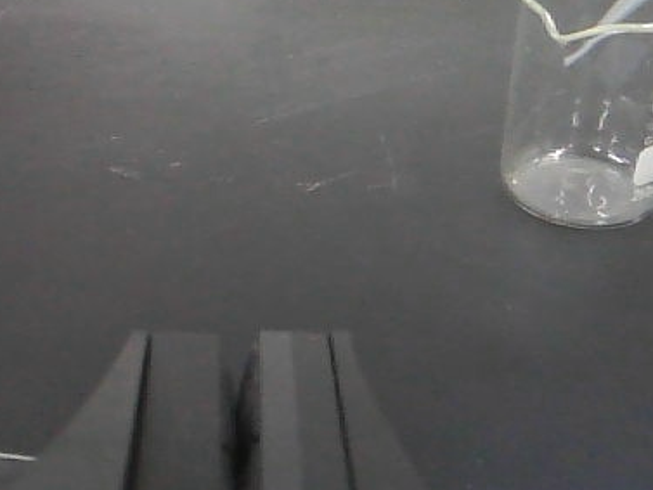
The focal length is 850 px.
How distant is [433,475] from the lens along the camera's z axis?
274 millimetres

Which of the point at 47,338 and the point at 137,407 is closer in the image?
the point at 137,407

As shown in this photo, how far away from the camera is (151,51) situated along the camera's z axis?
1.690 ft

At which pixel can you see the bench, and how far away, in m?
(146, 92), 0.473 m

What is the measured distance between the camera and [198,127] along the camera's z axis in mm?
441

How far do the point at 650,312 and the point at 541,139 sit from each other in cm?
7.8

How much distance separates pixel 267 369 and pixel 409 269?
0.821ft

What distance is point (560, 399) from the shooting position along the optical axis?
296 mm

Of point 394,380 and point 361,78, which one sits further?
point 361,78

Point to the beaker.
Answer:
(603, 92)

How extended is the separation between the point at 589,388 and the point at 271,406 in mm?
226

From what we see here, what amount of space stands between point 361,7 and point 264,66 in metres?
0.10

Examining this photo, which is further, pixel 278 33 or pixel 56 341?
pixel 278 33

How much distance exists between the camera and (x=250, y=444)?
0.307 ft

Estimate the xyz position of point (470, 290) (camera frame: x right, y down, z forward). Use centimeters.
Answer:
(5.5, 1.7, 33.7)

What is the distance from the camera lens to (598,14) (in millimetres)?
358

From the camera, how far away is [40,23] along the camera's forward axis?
0.55 meters

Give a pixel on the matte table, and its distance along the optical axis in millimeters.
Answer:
(146, 58), 508 millimeters

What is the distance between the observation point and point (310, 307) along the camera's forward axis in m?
0.33

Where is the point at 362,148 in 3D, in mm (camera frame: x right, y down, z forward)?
(18, -48, 420)
